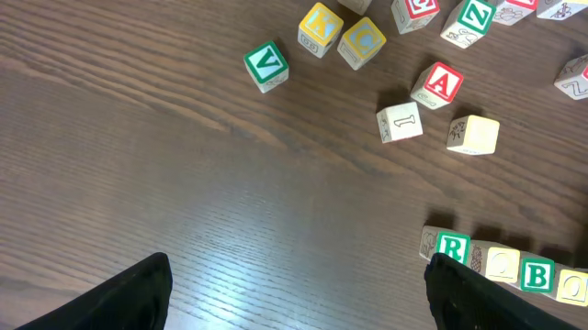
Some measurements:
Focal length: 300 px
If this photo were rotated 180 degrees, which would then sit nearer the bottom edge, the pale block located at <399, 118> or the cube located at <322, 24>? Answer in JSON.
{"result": "the cube"}
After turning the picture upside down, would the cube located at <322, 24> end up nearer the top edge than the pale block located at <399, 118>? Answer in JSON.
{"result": "no"}
